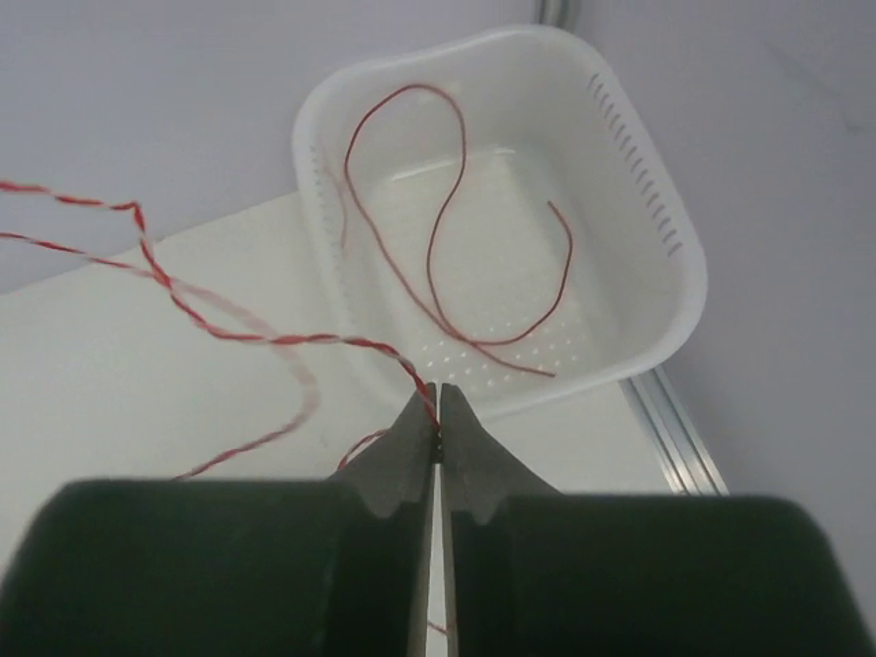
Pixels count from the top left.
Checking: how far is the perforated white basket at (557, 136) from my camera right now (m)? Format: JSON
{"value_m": 0.620}
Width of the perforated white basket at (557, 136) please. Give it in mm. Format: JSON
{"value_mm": 321}
